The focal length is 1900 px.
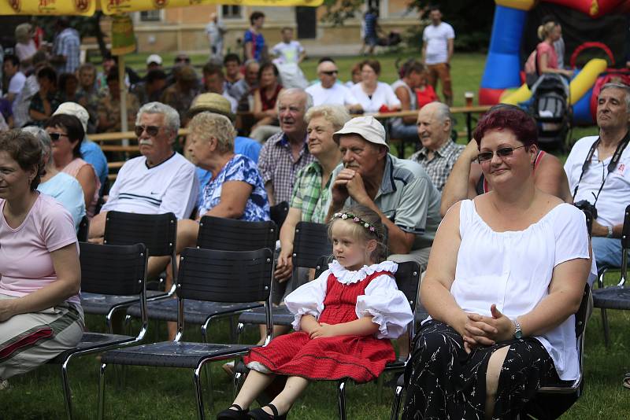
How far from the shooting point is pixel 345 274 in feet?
29.2

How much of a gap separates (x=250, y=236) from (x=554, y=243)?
3.93 m

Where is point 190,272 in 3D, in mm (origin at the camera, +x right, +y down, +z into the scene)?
(-651, 329, 9993)

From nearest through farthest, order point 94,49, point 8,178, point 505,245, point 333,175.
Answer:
point 505,245 < point 8,178 < point 333,175 < point 94,49

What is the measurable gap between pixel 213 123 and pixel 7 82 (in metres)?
18.1

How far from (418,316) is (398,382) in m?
1.72

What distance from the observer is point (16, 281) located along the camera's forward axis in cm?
927

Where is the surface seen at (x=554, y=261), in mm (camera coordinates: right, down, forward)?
(946, 204, 7515)

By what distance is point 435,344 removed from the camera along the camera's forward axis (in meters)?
7.32

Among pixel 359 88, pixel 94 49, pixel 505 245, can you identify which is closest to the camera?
pixel 505 245

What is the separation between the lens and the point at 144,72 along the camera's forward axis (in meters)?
48.4

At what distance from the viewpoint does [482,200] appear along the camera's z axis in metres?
8.06

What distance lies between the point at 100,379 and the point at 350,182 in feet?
5.80

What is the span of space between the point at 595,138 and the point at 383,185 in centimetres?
224

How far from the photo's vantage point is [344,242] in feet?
29.0

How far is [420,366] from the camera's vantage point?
7.31 metres

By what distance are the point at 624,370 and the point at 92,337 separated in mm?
2883

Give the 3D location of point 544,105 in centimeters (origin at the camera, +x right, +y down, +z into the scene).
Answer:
(302, -138, 2503)

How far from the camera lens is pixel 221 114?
13966 millimetres

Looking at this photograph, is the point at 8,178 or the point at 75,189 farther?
the point at 75,189

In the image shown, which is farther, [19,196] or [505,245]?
[19,196]

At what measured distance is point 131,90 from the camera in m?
25.8

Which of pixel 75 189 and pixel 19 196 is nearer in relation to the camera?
pixel 19 196
